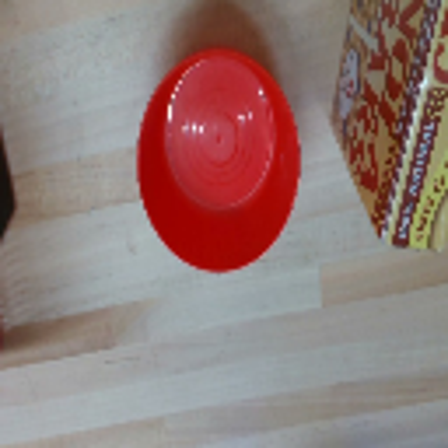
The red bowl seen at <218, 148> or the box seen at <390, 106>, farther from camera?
The red bowl is more distant.

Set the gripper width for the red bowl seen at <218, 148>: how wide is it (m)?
I'd put it at 0.105 m.

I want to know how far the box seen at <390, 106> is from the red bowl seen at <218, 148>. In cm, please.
The distance is about 13.0 cm.

